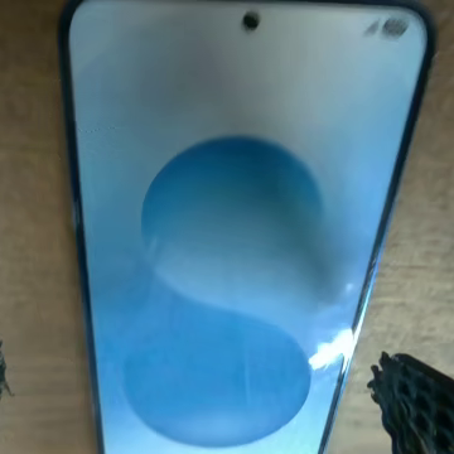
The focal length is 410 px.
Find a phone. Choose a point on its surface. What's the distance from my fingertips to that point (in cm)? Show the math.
Where the fingertips would meet: at (193, 372), depth ≈ 9.5 cm
Phone: at (242, 101), depth ≈ 9.5 cm
Forward = object depth - fingertip depth = 9.5 - 9.5 = 0.0 cm
Right of the fingertips ≈ 1.1 cm
Down from the fingertips ≈ -6.3 cm
Straight-line distance = sqrt(forward^2 + right^2 + down^2) = sqrt(0.0^2 + 1.1^2 + (-6.3)^2) = 6.4 cm
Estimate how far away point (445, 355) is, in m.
0.132
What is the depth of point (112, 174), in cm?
10.0
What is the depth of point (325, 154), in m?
0.099
